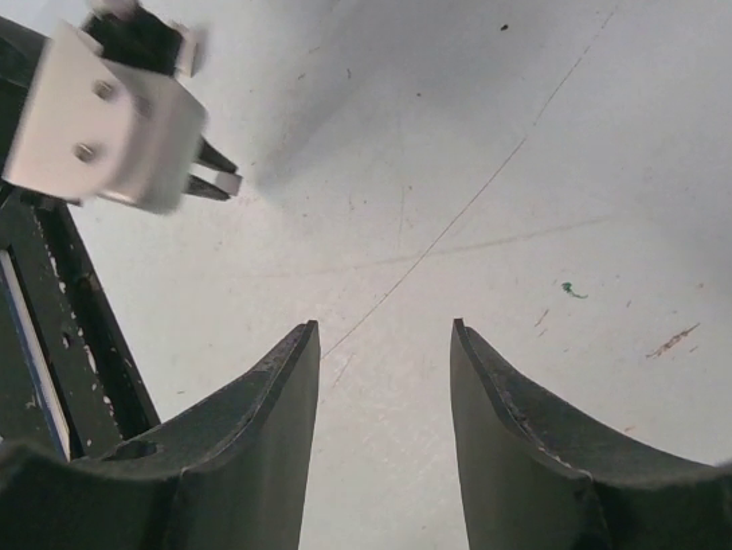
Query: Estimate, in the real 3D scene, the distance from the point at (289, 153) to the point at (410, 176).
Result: approx. 9.1 centimeters
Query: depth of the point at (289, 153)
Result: approx. 36.4 centimeters
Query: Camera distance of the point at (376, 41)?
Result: approx. 34.3 centimeters
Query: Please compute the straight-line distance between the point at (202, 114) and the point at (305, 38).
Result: approx. 20.1 centimeters
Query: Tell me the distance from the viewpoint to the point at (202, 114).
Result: approx. 19.9 centimeters
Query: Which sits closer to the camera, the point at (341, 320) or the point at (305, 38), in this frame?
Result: the point at (341, 320)
